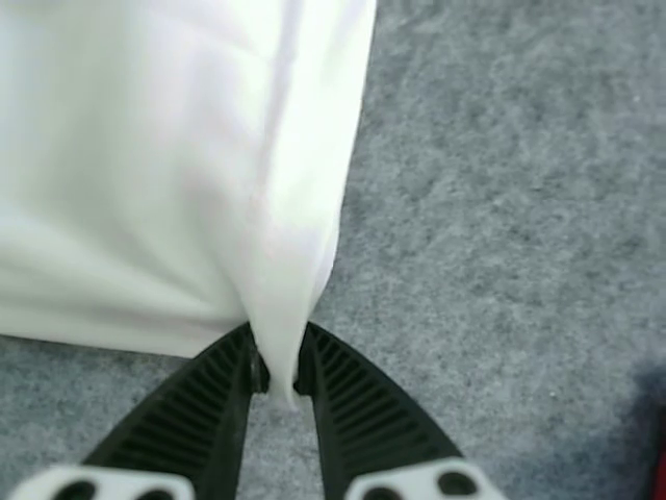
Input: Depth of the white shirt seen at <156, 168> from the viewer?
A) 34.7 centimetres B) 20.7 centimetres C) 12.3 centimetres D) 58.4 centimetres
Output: C) 12.3 centimetres
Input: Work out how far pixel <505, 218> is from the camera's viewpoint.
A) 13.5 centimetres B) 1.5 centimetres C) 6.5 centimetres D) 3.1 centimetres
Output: A) 13.5 centimetres
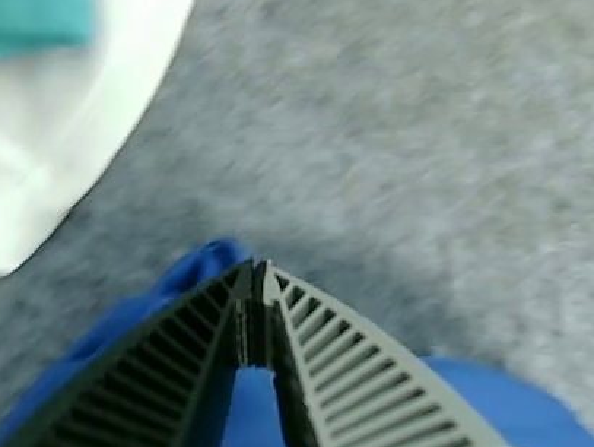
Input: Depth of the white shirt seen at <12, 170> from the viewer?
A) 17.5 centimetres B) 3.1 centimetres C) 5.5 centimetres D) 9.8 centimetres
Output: A) 17.5 centimetres
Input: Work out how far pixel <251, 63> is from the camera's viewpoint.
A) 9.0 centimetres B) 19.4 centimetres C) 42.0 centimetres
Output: B) 19.4 centimetres
